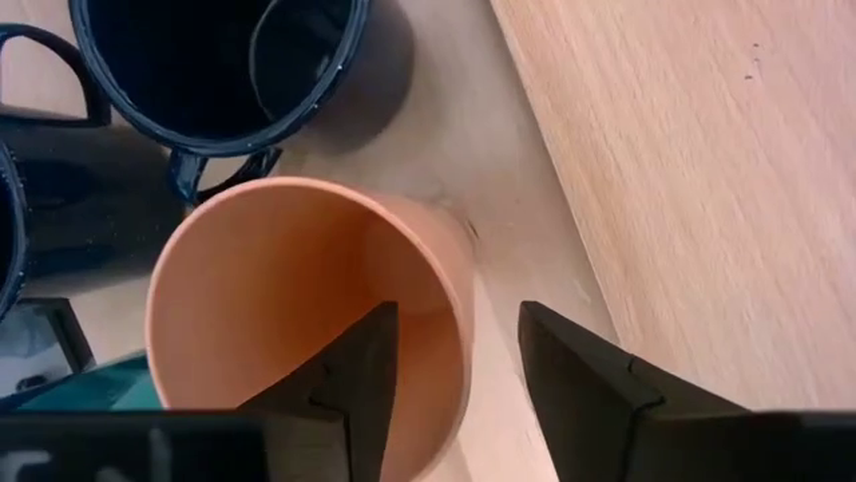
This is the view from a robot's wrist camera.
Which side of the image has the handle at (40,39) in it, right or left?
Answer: left
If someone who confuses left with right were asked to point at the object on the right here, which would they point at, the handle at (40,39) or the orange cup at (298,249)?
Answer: the handle
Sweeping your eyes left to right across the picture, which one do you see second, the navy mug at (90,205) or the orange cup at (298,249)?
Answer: the orange cup
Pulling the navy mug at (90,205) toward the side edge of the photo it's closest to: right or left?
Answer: left
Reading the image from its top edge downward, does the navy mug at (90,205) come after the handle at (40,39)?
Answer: yes
